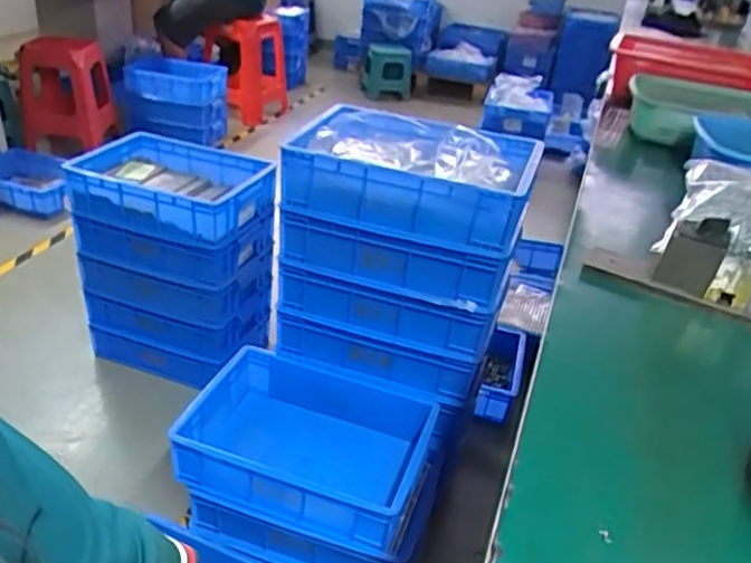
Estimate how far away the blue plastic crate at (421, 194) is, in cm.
118.5
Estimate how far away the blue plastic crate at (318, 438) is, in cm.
120.0
